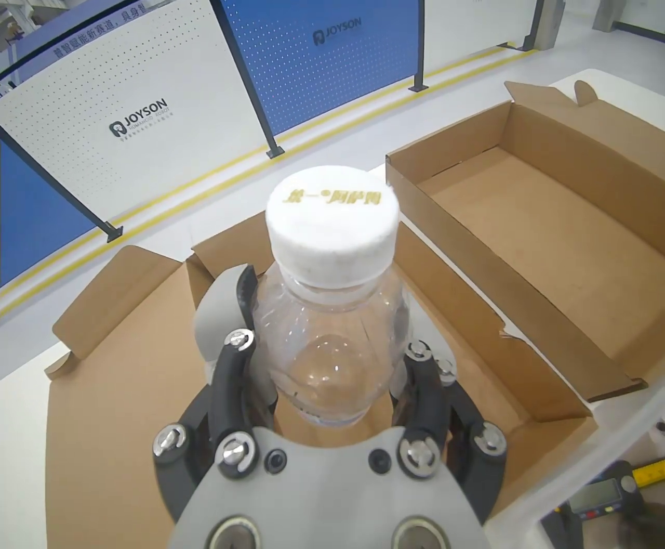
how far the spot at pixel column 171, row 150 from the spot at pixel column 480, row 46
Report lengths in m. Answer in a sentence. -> I get 2.91m.
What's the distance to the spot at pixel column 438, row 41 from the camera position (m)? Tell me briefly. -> Roughly 1.98m from the viewpoint.
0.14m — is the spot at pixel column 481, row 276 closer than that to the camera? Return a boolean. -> False
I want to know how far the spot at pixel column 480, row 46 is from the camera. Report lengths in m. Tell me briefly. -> 2.14m from the camera.
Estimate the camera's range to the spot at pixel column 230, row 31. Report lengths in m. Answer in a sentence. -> It's 1.45m away.
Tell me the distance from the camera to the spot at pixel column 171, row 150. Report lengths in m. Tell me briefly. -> Somewhere near 1.79m.
